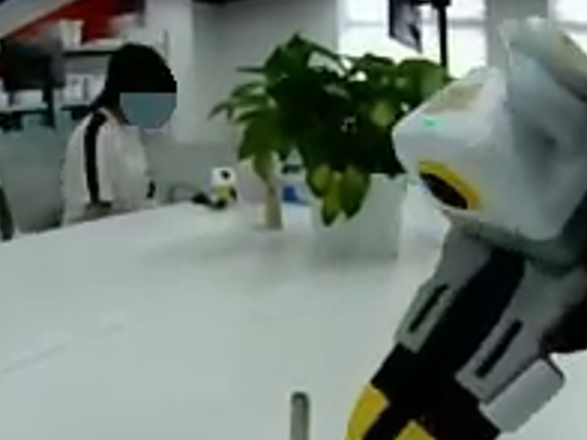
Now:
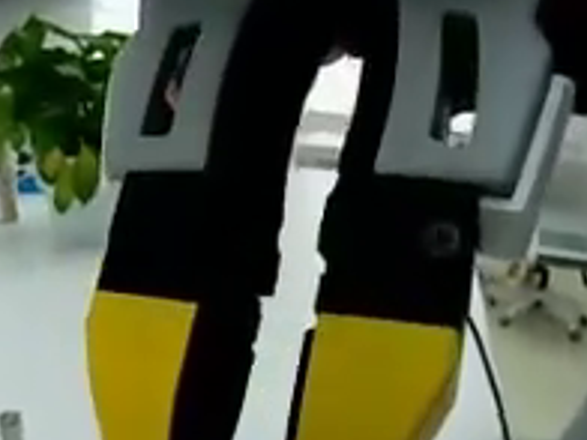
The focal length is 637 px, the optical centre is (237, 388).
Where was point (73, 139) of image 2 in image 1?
[340, 156]
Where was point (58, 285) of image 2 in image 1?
[327, 289]
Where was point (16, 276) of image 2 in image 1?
[285, 278]
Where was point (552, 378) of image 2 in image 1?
out of view
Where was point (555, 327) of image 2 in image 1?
out of view
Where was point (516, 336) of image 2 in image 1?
out of view
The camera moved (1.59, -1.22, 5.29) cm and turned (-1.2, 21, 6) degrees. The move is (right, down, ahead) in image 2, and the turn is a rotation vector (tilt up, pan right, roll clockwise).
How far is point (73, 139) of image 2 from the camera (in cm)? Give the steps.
Match in image 1: (340, 156)
Lens distortion: too large to triangulate
Depth ≈ 76.0 cm
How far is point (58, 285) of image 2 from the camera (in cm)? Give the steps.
Match in image 1: (327, 289)
Lens distortion: too large to triangulate
Depth ≈ 68.7 cm
